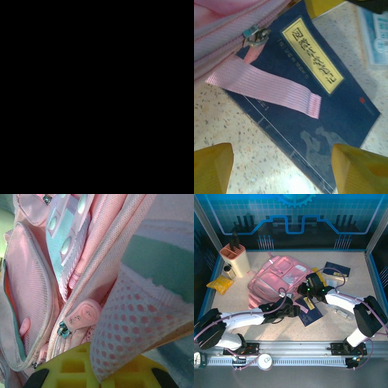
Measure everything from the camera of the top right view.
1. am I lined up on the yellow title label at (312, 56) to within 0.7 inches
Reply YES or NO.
NO
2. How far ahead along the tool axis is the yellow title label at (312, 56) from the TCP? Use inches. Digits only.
5.0
